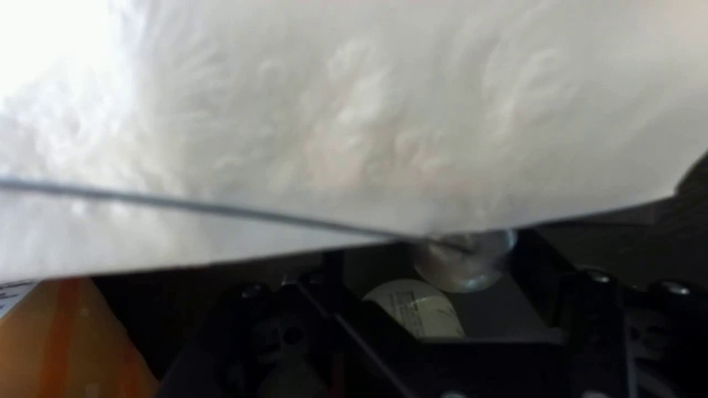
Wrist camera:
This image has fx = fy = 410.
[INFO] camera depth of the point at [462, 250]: 150 millimetres.
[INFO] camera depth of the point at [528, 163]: 69 millimetres.
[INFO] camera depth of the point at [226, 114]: 62 millimetres.
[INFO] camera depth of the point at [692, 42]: 64 millimetres.
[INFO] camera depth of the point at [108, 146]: 62 millimetres.
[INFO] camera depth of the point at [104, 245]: 67 millimetres.
